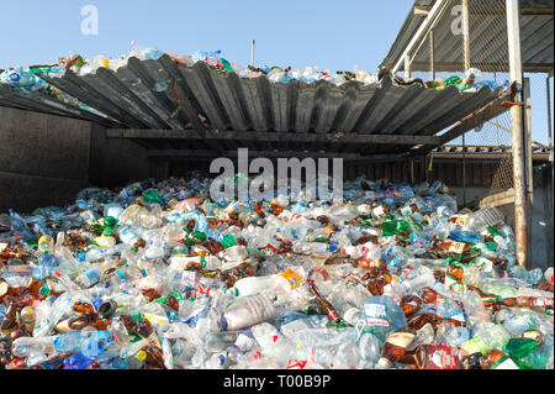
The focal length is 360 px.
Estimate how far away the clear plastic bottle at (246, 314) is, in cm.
233.4
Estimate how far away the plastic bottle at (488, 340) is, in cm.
205.7
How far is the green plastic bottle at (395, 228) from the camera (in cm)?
416.4
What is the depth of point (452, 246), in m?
3.666
